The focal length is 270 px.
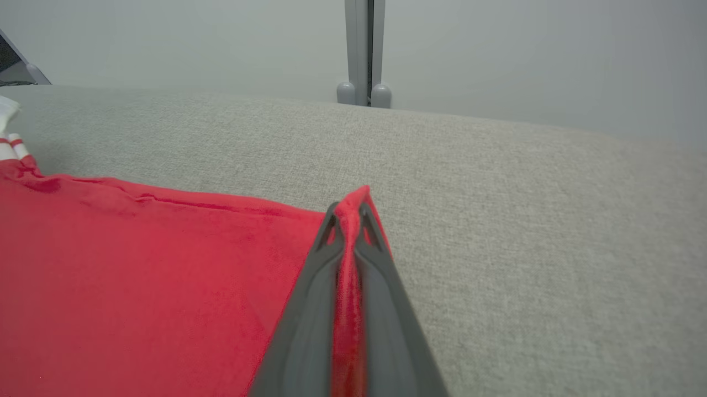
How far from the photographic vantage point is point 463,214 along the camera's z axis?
0.17 m

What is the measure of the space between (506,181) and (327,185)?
124mm

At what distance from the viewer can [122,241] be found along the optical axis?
0.16 m

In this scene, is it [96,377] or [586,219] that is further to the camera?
[586,219]

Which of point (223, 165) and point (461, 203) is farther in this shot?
point (223, 165)

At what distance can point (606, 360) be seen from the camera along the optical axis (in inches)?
4.45

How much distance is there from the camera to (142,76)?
2.107 feet

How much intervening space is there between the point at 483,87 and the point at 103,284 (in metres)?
0.55

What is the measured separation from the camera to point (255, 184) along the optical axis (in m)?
0.18

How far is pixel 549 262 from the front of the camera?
0.474ft

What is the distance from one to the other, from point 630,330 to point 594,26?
442mm

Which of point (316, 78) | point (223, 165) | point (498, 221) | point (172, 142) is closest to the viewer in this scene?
point (498, 221)

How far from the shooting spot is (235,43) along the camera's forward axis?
522 millimetres

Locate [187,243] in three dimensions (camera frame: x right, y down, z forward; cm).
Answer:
(-9.5, 2.8, 15.5)

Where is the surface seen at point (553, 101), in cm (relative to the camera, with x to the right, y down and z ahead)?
(34.9, -16.3, 45.6)

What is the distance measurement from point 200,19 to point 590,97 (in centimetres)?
70.9

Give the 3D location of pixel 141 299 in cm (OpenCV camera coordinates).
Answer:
(-10.6, 5.3, 13.3)

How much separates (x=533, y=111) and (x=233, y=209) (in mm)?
530

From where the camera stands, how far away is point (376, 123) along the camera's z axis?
24.0 cm

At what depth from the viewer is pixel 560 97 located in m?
0.45

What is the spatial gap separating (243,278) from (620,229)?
0.22 meters

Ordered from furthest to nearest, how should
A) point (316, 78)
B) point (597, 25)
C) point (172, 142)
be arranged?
point (316, 78) > point (597, 25) > point (172, 142)

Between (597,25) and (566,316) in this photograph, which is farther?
(597,25)
